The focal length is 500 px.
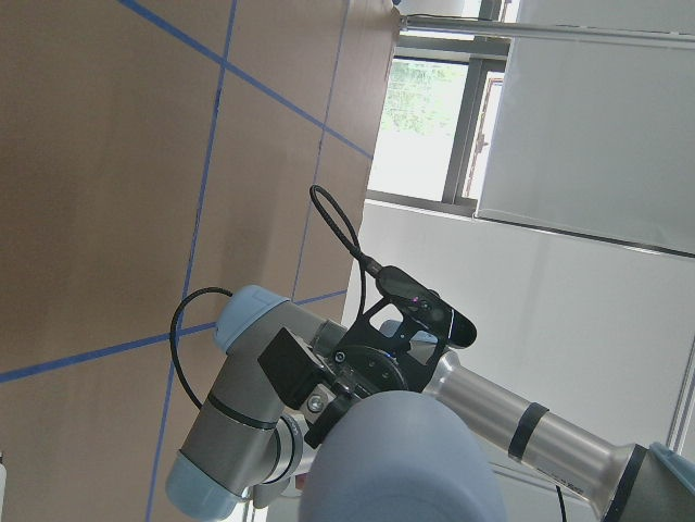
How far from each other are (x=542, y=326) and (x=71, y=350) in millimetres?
1999

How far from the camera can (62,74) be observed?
0.486m

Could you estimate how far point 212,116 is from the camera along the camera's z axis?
720 millimetres

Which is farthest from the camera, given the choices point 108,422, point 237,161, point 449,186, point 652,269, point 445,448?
point 449,186

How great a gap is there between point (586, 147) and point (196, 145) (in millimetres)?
1925

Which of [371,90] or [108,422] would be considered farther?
[371,90]

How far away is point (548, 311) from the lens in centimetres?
218.0

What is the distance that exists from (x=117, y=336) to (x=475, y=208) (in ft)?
6.769

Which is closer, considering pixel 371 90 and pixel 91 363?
pixel 91 363

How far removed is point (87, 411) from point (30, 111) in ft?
1.163

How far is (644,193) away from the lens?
206.9cm

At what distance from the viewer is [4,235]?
466 millimetres

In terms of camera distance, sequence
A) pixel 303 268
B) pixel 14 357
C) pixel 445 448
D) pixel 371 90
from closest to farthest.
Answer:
pixel 445 448 < pixel 14 357 < pixel 303 268 < pixel 371 90

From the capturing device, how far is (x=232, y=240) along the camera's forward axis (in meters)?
0.843

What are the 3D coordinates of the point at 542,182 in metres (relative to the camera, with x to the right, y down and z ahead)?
(0.856, -0.355, 2.215)

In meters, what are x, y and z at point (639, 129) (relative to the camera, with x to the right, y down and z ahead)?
(1.200, -0.548, 2.071)

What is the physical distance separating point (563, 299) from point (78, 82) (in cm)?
206.6

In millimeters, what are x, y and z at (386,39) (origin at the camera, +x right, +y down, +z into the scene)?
(102, -594, 1341)

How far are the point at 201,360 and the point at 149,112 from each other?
40.8cm

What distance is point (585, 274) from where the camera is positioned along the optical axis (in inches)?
83.70

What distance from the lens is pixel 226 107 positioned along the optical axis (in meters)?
0.745

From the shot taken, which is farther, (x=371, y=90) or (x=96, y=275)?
(x=371, y=90)

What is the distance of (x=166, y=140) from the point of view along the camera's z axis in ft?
2.105
